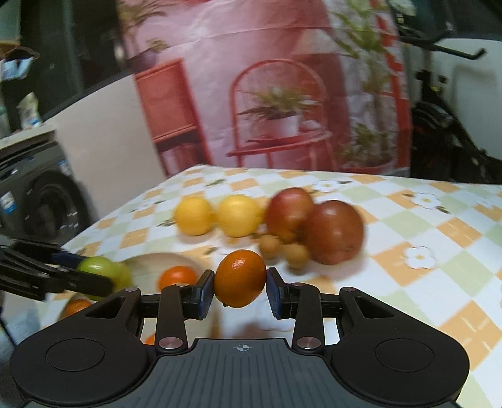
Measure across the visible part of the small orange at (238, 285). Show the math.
True size ~ 3.7 cm
Edges: (234, 307), (246, 249)
Size in the image = sqrt((246 - 234)**2 + (307 - 249)**2) = 59 px
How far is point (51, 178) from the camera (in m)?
0.878
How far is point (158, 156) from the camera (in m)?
0.881
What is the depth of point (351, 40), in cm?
71.2
